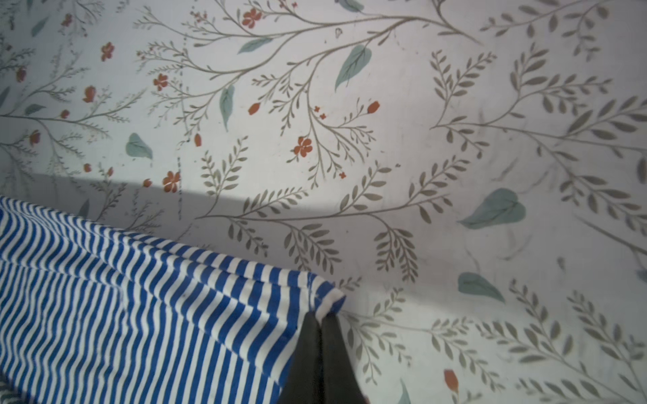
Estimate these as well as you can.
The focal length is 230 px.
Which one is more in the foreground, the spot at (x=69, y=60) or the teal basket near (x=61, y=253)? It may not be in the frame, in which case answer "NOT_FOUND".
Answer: NOT_FOUND
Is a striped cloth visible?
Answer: yep
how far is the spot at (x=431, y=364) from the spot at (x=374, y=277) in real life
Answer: 0.051 m
